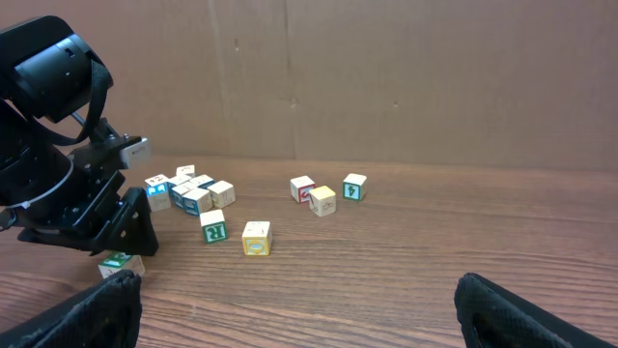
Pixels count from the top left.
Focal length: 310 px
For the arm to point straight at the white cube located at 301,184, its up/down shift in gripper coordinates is 14.5 centimeters down.
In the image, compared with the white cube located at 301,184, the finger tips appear lower.
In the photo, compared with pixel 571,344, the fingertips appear higher.
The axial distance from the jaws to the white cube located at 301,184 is 36.0 centimeters.
